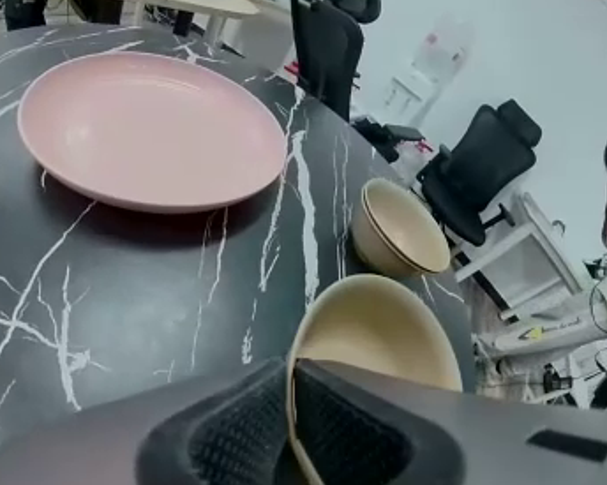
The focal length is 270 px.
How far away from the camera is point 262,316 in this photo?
181 millimetres

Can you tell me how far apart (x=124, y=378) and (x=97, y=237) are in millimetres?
93

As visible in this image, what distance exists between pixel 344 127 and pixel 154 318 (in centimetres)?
47.3

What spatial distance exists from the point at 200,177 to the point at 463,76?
6.674ft

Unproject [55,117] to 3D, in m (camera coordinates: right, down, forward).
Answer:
(-0.211, -0.107, 0.159)

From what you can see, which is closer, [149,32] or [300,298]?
[300,298]

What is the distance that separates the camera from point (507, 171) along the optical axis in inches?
59.06

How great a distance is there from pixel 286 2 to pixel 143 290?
7.237 ft

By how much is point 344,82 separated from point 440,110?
4.005 feet

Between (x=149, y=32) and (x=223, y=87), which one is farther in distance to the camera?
(x=149, y=32)

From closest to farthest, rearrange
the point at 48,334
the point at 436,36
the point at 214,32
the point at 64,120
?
the point at 48,334 < the point at 64,120 < the point at 214,32 < the point at 436,36

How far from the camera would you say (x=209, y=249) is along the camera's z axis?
189mm

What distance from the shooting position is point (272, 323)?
18.2 centimetres

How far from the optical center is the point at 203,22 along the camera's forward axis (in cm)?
233.3

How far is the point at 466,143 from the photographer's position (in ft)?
5.012

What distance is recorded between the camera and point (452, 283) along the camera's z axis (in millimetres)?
347

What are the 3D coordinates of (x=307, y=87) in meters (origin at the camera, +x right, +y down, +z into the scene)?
(0.026, -0.651, 1.014)

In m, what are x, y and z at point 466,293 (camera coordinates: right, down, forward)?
(1.257, 0.397, 1.877)

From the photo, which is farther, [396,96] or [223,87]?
[396,96]

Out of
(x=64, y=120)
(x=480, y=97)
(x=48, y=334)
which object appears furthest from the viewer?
(x=480, y=97)

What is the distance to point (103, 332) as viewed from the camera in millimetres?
122

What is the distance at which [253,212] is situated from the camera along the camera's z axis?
235 millimetres

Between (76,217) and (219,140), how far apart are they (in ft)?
0.540
